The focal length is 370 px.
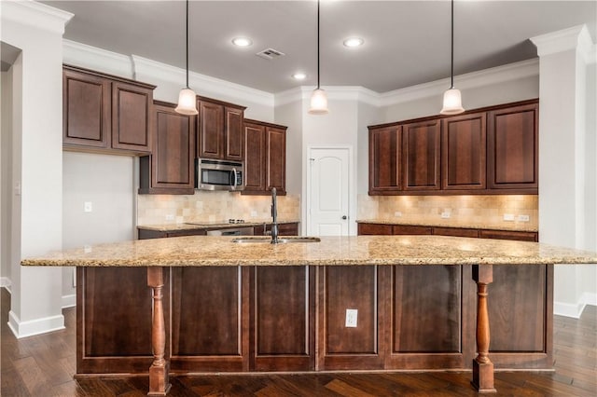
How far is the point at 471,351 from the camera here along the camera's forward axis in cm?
257

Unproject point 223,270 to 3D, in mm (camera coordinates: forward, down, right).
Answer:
(2512, 492, -511)

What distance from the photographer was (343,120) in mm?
5766

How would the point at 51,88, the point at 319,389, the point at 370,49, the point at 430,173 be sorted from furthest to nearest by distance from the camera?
the point at 430,173 → the point at 370,49 → the point at 51,88 → the point at 319,389

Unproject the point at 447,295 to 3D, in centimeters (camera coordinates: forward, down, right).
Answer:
(258, 68, 104)

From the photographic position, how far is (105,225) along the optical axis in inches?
171

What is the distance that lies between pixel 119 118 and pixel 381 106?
408cm

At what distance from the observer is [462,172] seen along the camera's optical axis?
193 inches

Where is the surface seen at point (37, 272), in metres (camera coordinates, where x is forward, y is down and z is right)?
(3.35, 0.67, -2.36)

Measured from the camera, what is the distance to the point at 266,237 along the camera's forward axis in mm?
3158

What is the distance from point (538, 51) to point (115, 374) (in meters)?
5.06

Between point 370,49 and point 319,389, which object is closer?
point 319,389

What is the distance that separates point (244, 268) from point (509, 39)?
3.75 metres

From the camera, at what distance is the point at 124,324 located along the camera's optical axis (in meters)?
2.49

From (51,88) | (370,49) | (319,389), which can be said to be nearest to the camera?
(319,389)

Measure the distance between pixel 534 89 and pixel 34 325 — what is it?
5989 millimetres

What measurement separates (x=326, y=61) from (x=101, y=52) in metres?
2.67

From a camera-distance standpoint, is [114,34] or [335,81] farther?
[335,81]

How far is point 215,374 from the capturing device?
98.8 inches

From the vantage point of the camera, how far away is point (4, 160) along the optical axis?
4918 mm

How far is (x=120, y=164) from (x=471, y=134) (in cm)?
443

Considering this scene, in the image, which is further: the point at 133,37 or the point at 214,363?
the point at 133,37

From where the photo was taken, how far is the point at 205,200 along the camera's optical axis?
525 centimetres
